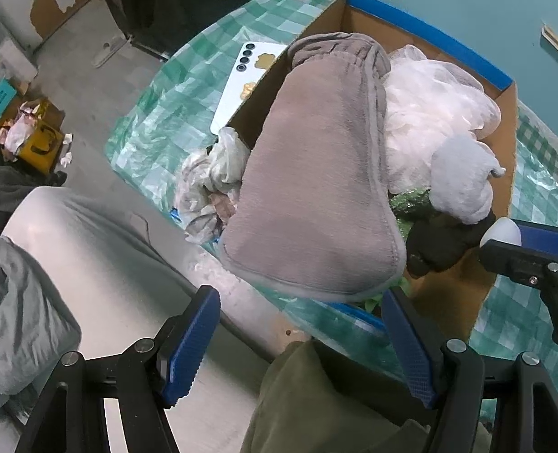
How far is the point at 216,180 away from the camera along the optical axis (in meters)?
0.159

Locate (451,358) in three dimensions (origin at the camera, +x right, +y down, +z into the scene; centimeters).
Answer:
(5.0, 4.0, 6.4)

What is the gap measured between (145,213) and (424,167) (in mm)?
1048

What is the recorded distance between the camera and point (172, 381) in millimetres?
68

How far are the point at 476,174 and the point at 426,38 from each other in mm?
198

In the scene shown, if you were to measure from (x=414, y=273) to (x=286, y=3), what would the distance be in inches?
17.62

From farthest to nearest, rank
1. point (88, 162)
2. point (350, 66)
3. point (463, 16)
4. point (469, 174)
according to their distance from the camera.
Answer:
1. point (88, 162)
2. point (463, 16)
3. point (350, 66)
4. point (469, 174)

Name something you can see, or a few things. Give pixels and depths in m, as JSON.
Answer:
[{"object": "crumpled whitish cloth", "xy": [209, 177], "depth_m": 0.157}, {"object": "foam", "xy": [500, 231], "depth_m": 0.124}, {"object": "black cloth", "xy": [442, 246], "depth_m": 0.209}, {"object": "white mattress", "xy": [86, 255], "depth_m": 0.558}, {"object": "grey fleece towel", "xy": [319, 191], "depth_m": 0.155}, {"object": "pale blue phone", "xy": [241, 86], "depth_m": 0.309}]

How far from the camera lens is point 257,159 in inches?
6.46

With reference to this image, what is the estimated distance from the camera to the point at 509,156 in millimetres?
183

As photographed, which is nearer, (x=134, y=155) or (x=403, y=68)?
(x=403, y=68)

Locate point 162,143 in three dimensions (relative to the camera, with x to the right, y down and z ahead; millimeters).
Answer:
(-137, -95, 297)

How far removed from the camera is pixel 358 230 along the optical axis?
15.4cm

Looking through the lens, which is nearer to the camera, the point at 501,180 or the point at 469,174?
the point at 469,174

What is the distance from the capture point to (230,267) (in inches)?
5.99

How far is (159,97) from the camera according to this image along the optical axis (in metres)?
0.303

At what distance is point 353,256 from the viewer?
0.494ft

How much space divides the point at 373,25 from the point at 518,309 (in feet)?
1.331
